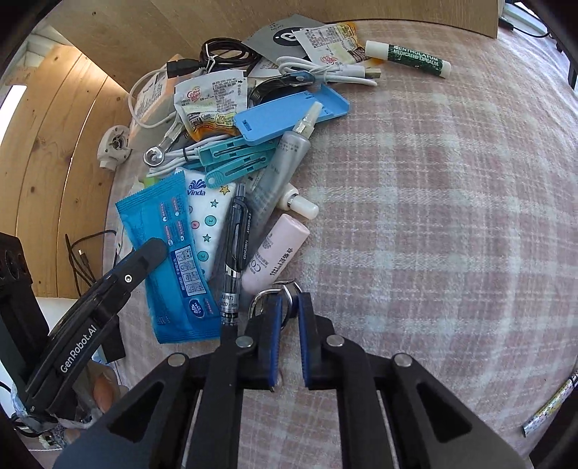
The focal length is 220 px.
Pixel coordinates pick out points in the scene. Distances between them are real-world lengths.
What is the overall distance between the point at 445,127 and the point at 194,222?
18.8cm

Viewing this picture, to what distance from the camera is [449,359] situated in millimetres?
98

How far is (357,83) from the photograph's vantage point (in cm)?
12.4

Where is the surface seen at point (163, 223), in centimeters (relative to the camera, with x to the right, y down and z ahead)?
(-8.7, -1.2, 13.7)

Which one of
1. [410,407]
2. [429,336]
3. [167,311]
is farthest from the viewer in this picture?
[167,311]

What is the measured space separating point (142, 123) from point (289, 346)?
237 millimetres

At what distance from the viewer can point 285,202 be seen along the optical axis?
13.7 centimetres

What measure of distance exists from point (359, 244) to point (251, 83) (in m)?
0.142

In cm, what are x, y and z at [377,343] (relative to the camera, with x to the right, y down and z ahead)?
(5.4, 6.3, 11.9)

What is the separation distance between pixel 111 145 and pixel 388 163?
13.65 inches

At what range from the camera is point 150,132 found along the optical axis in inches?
6.76

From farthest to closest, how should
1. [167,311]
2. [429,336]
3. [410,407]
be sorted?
[167,311]
[429,336]
[410,407]

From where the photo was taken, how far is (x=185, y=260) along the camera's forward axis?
138 mm

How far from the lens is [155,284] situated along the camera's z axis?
138 mm

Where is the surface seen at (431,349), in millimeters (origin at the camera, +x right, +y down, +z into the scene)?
(87, 67, 104)

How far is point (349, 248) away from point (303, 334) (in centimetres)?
6.6

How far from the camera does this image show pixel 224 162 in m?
0.143

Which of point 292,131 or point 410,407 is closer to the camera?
point 410,407

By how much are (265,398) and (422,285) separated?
5.54 inches

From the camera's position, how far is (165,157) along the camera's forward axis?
0.492 ft

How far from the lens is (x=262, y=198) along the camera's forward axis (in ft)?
0.456

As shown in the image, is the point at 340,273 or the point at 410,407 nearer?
the point at 410,407
